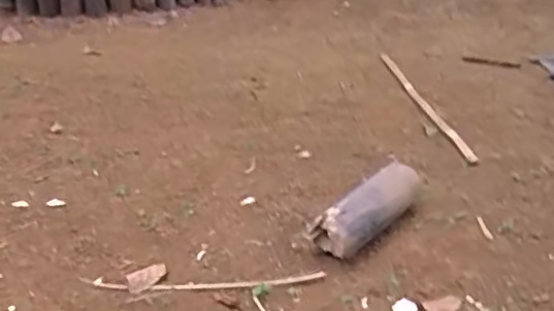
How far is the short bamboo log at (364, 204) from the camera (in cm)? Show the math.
Edge pixels: (319, 249), (415, 170)
Real size ≈ 27.7 cm
Apparent size = √((415 - 319)² + (249 - 170)²) = 124 px
Focal length ≈ 650 px
Distance from the camera = focal length · real size / apparent size = 650 · 27.7 / 124 = 145.2 cm
